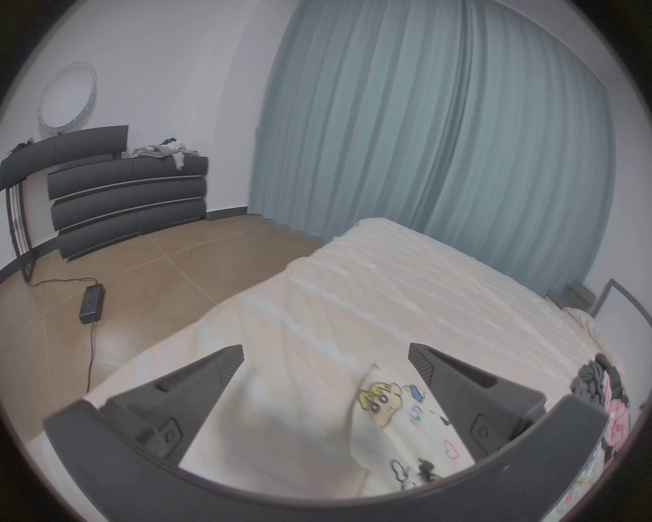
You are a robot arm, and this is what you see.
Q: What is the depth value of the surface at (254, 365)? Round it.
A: approx. 0.13 meters
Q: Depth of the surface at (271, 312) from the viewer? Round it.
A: approx. 0.20 meters
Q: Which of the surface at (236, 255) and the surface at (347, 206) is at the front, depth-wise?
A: the surface at (236, 255)
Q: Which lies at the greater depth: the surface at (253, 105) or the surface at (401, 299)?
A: the surface at (253, 105)
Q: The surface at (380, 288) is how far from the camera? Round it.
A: approx. 0.30 meters
